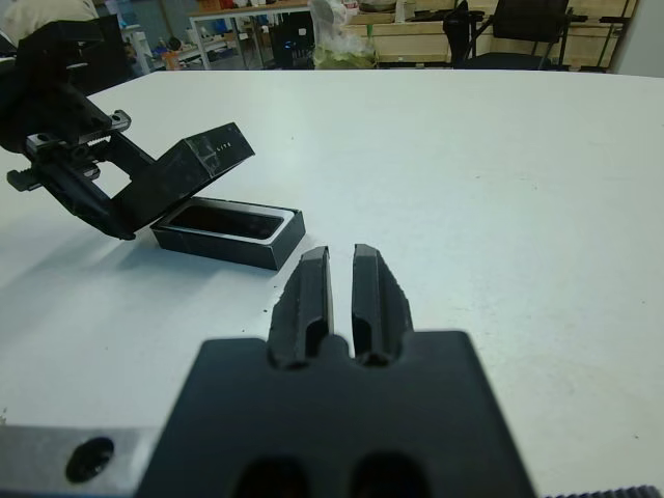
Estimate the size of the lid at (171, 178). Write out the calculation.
True size ≈ 10.4 cm
Endpoints: (123, 212), (239, 132)
Size in pixels = √((239 - 123)² + (212 - 132)²) = 141 px
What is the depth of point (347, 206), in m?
0.267
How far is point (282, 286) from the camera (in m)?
0.203
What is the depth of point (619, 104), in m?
0.392
